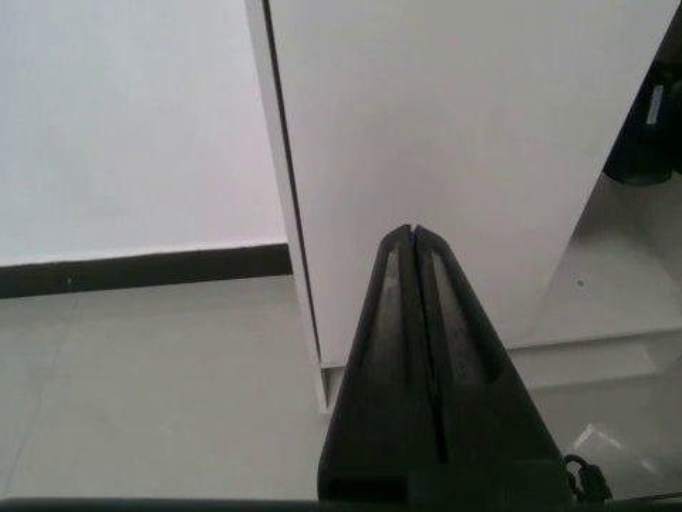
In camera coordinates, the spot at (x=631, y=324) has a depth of 457 millimeters.
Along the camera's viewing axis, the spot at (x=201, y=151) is 516 millimeters out.
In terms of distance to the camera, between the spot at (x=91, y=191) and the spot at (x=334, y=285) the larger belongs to the spot at (x=91, y=191).
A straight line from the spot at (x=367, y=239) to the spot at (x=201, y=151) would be 280 millimeters long.
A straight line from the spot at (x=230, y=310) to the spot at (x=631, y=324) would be 470 millimeters long.
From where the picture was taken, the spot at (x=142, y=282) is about 628 millimeters away.
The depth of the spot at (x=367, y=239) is 316 millimeters.
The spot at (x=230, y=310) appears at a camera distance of 615 millimeters.
